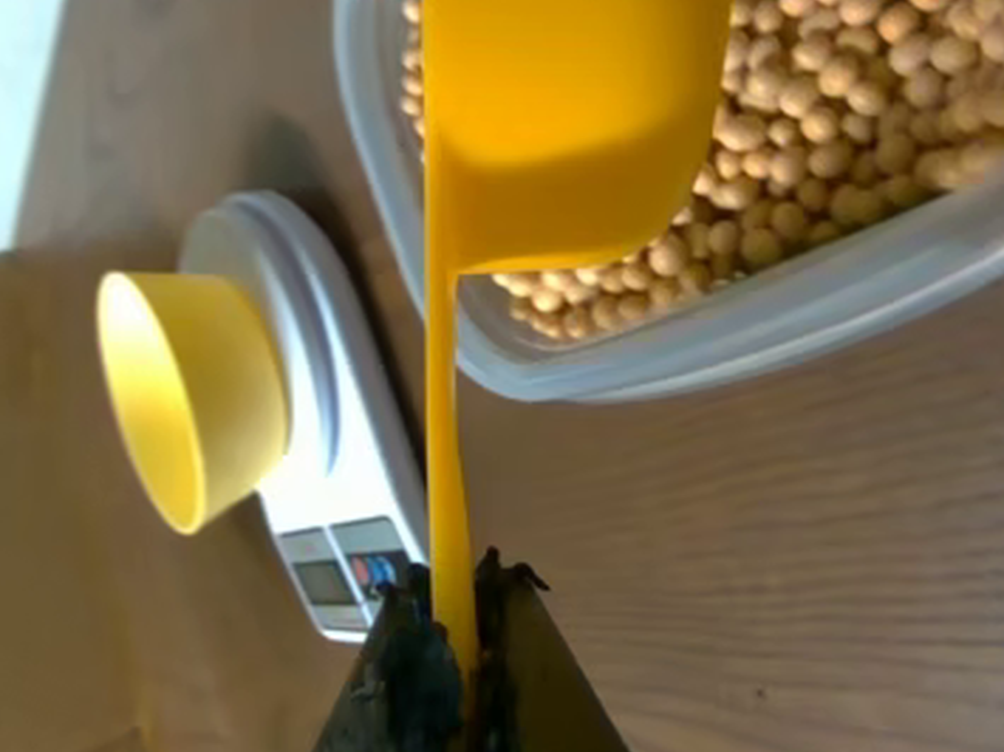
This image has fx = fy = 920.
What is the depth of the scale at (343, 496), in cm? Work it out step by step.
Physical size ~ 18.5 cm
Edge pixels: (239, 197), (376, 589)
Apparent size = sqrt((376 - 239)**2 + (589 - 197)**2) = 415 px
Depth = focal length * physical size / apparent size = 920 * 18.5 / 415 = 41.0 cm
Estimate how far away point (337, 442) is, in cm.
39.2
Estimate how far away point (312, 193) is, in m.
0.414
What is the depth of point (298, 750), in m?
0.616
